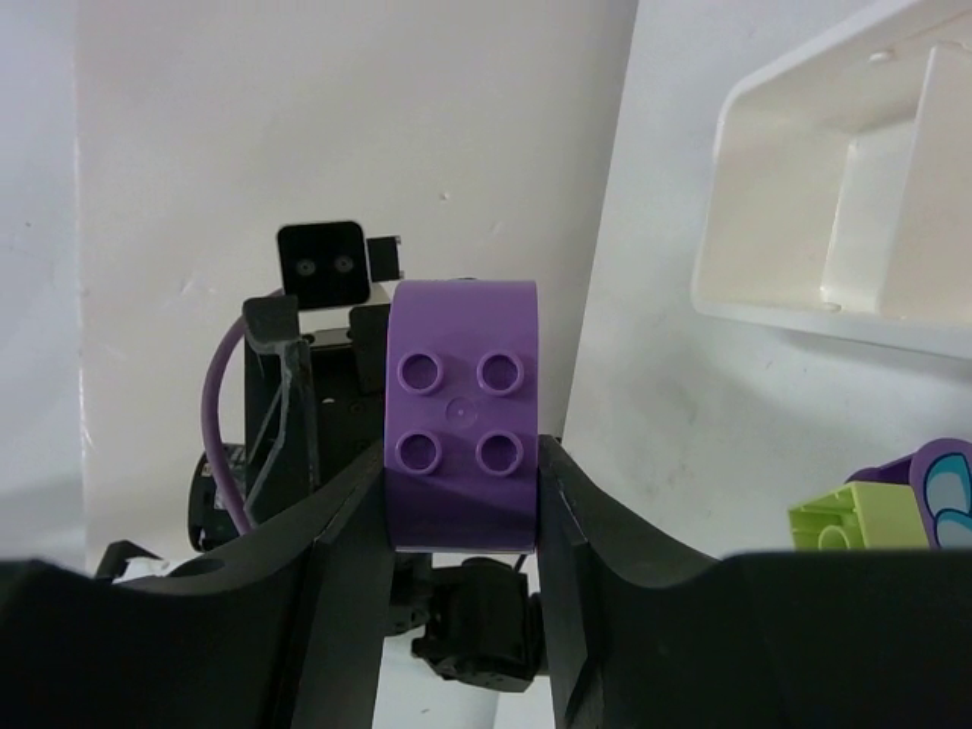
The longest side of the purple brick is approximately 6 cm.
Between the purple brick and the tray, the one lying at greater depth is the tray.
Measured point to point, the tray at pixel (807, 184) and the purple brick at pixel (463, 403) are 21 cm apart.
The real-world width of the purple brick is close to 3 cm.
